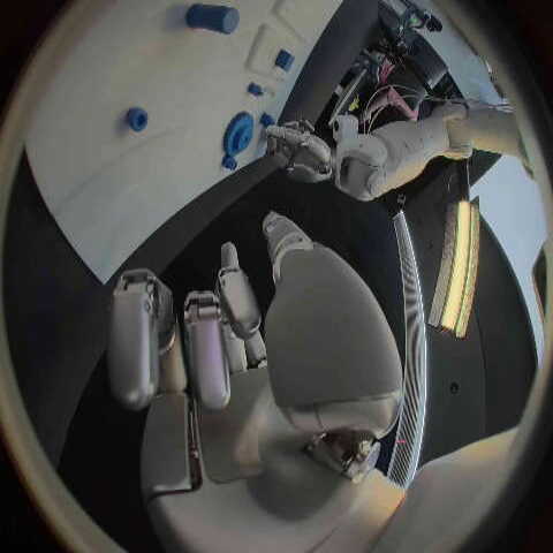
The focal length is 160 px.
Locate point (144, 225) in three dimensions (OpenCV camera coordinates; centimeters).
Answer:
(-16.0, -5.1, 15.0)

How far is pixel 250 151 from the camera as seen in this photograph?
28.6cm

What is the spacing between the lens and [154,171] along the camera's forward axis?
0.120 metres

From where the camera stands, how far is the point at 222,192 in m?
0.314

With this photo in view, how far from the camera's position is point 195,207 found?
9.86 inches

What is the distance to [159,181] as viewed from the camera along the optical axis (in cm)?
13.5

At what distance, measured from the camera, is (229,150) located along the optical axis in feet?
0.668

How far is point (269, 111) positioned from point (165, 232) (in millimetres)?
254

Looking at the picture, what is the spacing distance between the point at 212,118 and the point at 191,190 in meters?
0.094

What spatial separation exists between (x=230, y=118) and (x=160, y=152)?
11.0 cm

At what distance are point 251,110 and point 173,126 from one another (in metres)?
0.142

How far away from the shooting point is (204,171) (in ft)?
0.661

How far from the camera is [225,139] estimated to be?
0.189 m

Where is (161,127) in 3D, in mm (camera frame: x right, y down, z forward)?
(-100, -108, 93)

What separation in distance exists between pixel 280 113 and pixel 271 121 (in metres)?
0.072

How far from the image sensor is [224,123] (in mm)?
166

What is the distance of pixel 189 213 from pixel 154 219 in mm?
85

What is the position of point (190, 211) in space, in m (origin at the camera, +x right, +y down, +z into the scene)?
(-0.145, -0.092, 0.243)
